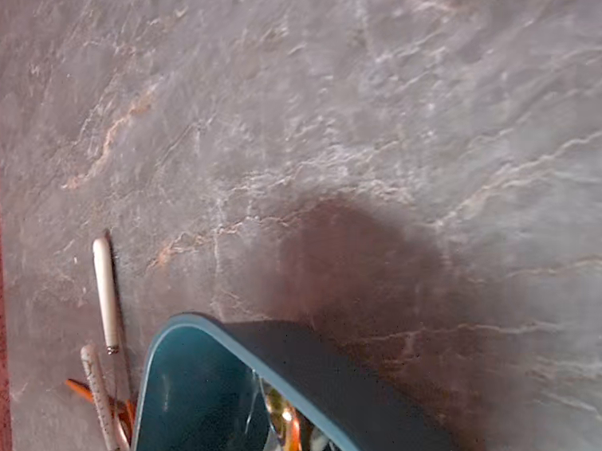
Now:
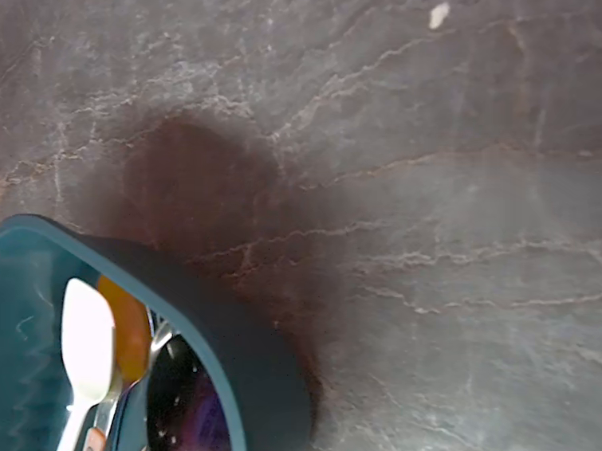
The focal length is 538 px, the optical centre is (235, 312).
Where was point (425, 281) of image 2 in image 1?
out of view
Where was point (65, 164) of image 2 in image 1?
[224, 238]
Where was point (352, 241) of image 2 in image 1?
[529, 341]
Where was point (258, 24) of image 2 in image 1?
[418, 109]
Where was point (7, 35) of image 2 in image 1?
[169, 117]
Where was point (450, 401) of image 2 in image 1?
out of view
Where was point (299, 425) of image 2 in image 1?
out of view
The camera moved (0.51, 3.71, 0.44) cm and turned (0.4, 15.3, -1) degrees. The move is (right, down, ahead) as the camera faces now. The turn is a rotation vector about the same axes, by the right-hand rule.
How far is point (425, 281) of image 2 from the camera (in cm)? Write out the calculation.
Match in image 1: out of view, so can't triangulate
Depth by eye: about 18.7 cm
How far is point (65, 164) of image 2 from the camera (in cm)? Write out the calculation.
Match in image 1: (224, 238)
Lens distortion: small, but non-square pixels can throw off triangulation
Depth by eye: about 29.8 cm
